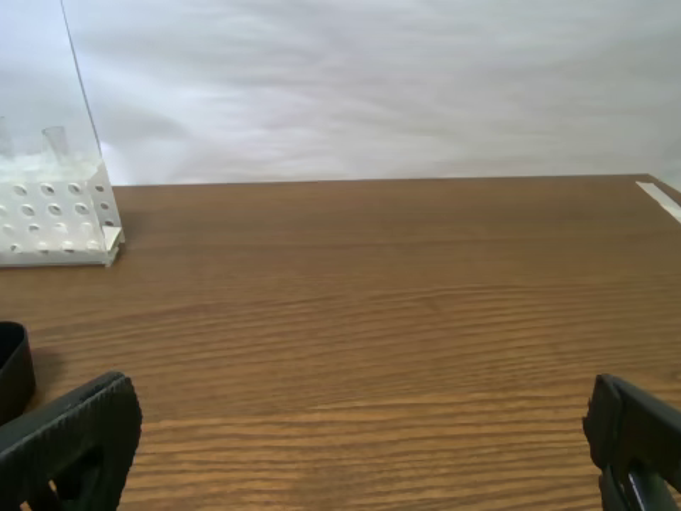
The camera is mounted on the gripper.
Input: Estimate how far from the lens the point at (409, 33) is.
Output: 54.4 centimeters
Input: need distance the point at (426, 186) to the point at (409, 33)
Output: 19.0 centimeters
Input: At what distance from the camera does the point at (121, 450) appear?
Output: 9.1 centimeters
